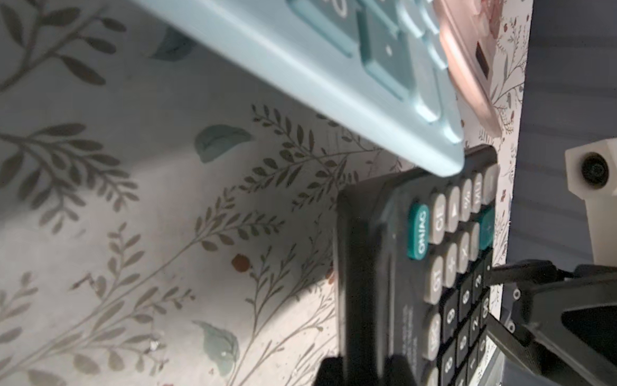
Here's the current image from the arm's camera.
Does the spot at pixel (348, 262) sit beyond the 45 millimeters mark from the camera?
yes
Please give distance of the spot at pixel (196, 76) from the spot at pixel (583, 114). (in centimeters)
about 49 centimeters
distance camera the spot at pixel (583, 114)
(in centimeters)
about 41 centimeters
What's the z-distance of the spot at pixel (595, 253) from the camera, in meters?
about 0.20 meters
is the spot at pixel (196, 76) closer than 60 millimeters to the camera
no
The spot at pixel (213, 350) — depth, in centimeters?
about 15 centimeters
